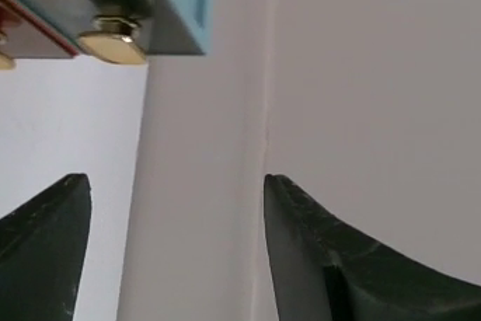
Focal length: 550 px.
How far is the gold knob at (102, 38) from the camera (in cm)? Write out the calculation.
True size ≈ 2.5 cm
Edge pixels: (79, 37), (135, 40)
Apparent size = √((135 - 79)² + (40 - 37)²) = 56 px
Distance = focal length × true size / apparent size = 550 × 2.5 / 56 = 24.6 cm
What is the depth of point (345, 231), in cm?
9.9
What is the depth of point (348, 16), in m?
0.632
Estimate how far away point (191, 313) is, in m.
0.572
